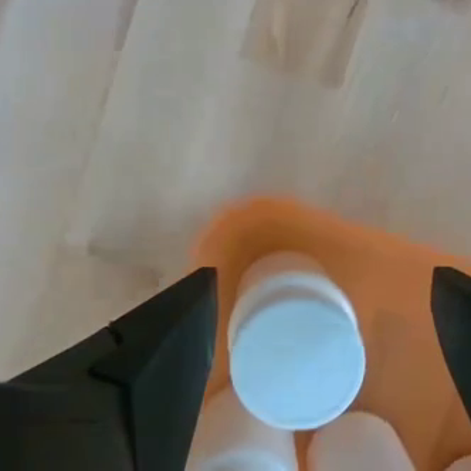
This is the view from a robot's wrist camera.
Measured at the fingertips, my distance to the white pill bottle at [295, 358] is 2.2 centimeters.
